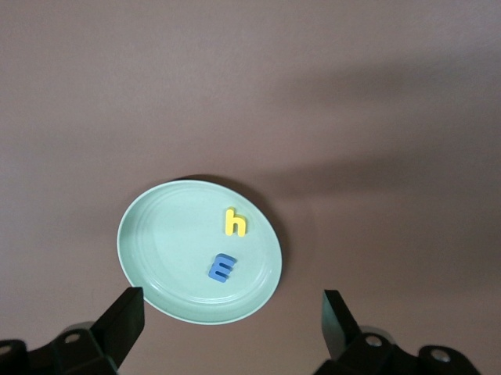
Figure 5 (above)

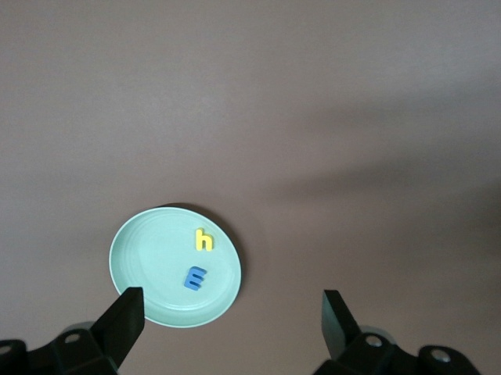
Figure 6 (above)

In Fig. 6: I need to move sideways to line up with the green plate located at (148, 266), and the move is 6.1 inches to the left.
